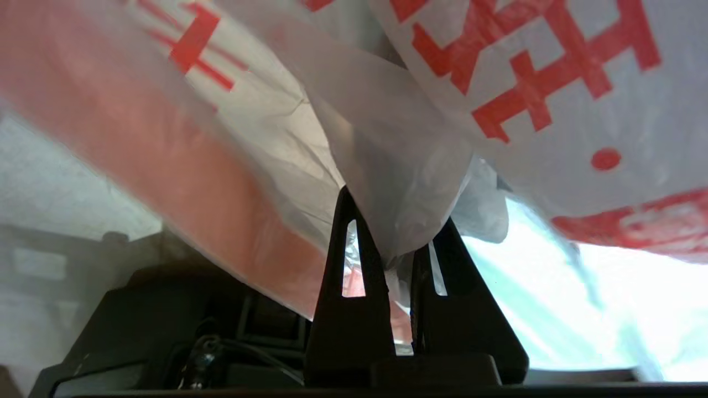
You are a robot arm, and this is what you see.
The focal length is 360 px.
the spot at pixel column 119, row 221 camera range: 18.9 inches.
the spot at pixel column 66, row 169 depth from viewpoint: 16.6 inches.
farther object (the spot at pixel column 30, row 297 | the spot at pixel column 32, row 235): The spot at pixel column 30, row 297.
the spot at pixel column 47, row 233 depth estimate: 19.3 inches.
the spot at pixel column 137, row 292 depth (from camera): 19.1 inches.
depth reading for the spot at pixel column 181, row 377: 13.3 inches.
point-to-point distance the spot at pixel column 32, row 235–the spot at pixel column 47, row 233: 0.9 inches.
